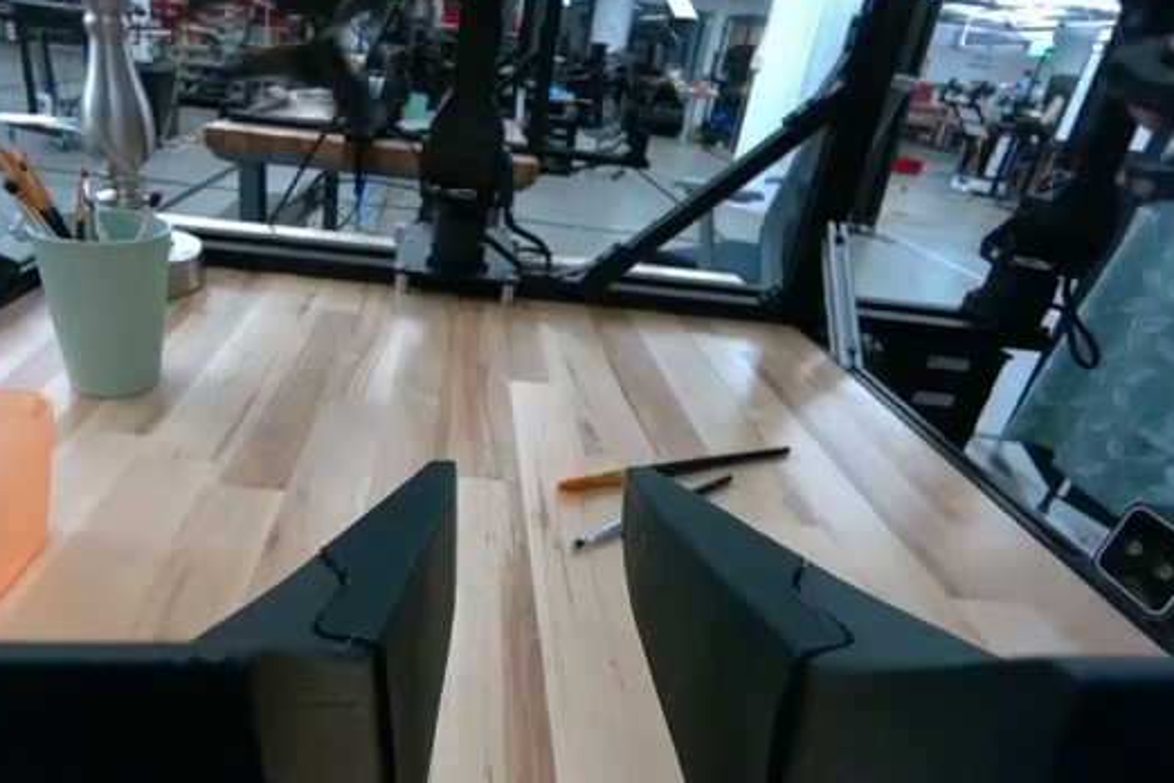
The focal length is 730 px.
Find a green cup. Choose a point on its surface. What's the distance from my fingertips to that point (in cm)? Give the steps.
Where the fingertips would meet: at (549, 515), depth ≈ 11.0 cm
Green cup: at (104, 275), depth ≈ 43.5 cm
Ahead = object depth - fingertip depth = 43.5 - 11.0 = 32.5 cm
Right of the fingertips ≈ -23.6 cm
Down from the fingertips ≈ -8.6 cm
Distance = √(ahead² + right² + down²) = √(32.5² + (-23.6)² + (-8.6)²) = 41.1 cm
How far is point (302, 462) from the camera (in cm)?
43.6
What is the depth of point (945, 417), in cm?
82.5
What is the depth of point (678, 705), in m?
0.09
